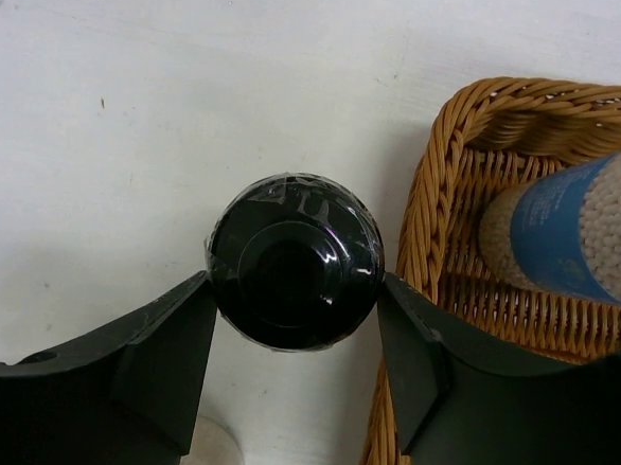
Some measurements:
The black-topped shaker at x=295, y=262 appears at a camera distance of 0.122 metres.
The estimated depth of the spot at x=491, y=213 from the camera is 0.218 metres.
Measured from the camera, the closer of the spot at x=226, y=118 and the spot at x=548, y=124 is the spot at x=548, y=124.
